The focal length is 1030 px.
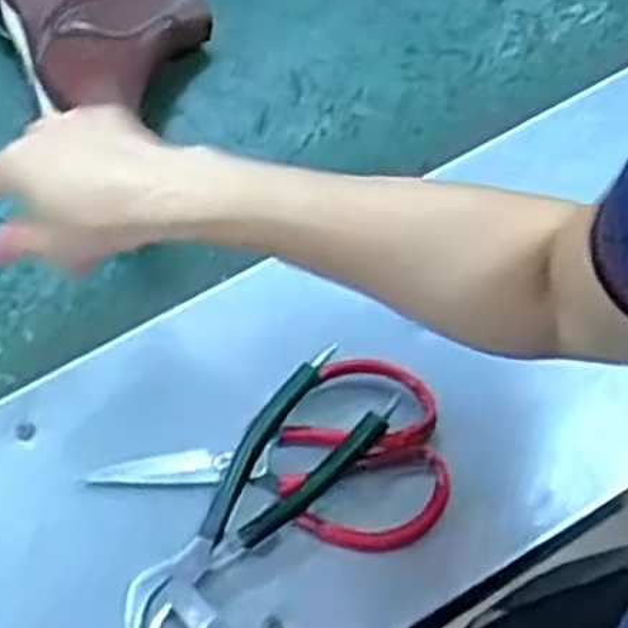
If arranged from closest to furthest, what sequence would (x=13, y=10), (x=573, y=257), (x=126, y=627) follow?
1. (x=573, y=257)
2. (x=126, y=627)
3. (x=13, y=10)

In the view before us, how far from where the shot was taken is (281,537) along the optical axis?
581mm

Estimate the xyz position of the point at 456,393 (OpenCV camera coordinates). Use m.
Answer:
(0.082, 0.045, 0.618)

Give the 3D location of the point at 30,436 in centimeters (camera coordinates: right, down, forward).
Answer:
(-16.8, 7.2, 60.7)

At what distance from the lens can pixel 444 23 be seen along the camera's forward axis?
775 millimetres

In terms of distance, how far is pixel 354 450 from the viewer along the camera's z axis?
59.3 cm

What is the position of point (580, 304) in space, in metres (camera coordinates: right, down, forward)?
(0.123, -0.005, 0.495)

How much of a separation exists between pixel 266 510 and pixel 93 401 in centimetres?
12.4

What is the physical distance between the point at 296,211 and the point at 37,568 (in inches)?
9.96

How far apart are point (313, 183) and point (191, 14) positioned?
0.325 m

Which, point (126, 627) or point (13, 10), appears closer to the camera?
point (126, 627)

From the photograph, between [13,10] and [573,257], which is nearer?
[573,257]

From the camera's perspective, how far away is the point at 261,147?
0.741 metres

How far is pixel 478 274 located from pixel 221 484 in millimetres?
191

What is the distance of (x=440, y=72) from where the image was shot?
763 millimetres

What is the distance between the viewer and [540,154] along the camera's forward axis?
70.9 cm

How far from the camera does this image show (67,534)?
58.0cm

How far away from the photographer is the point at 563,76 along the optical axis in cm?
75.0

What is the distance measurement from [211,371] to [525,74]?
1.093ft

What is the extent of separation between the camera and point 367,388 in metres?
0.623

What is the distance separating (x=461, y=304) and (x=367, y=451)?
0.134 meters

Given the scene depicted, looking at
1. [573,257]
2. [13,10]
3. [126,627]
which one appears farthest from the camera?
[13,10]
